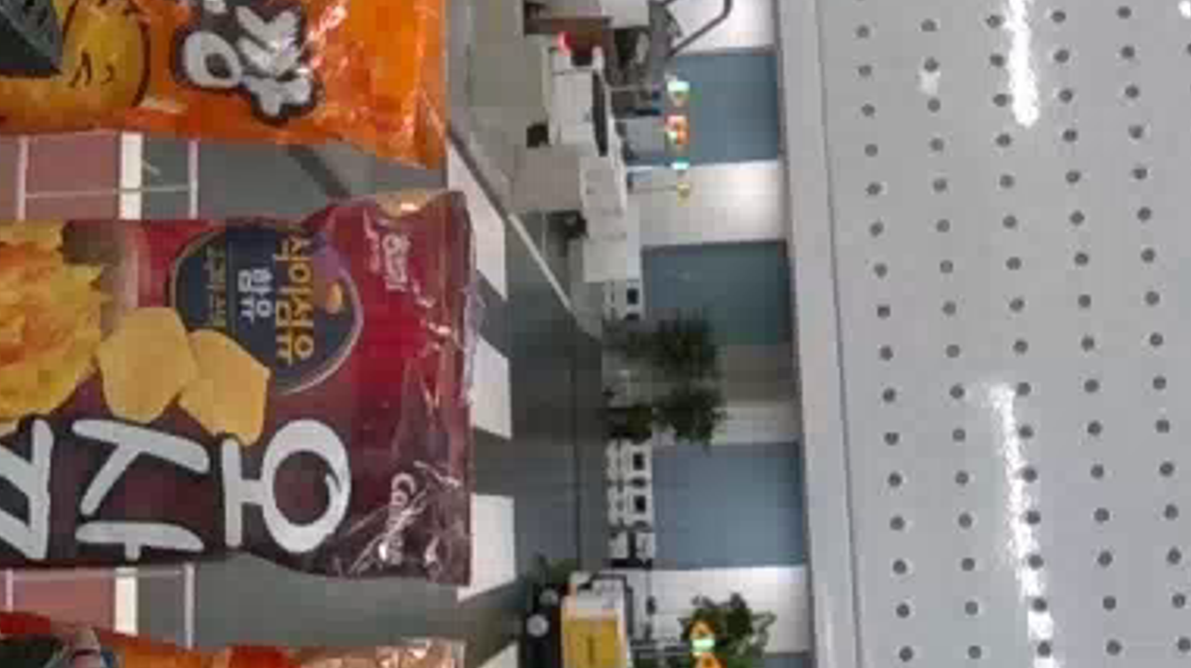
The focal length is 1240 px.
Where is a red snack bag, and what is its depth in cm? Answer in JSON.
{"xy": [70, 390], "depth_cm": 42.6}
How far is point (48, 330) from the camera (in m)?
0.427
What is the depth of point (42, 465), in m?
0.423
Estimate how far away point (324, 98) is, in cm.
49.1
